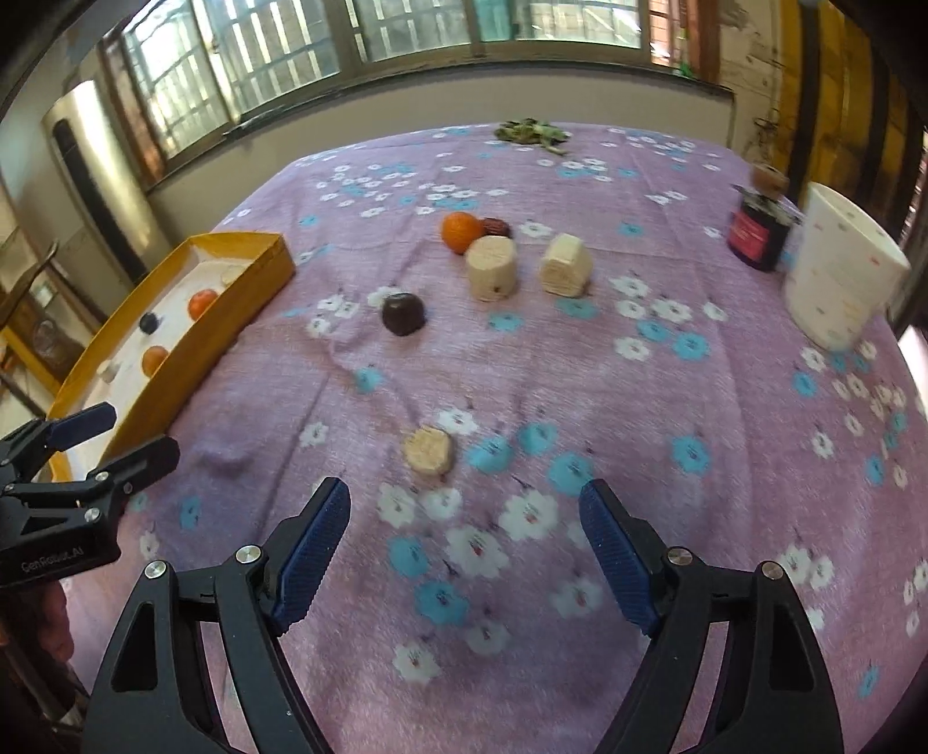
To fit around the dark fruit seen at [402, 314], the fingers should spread 3 centimeters.
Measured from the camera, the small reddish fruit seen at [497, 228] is 26 centimeters away.
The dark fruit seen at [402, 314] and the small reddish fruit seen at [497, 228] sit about 11 centimeters from each other.
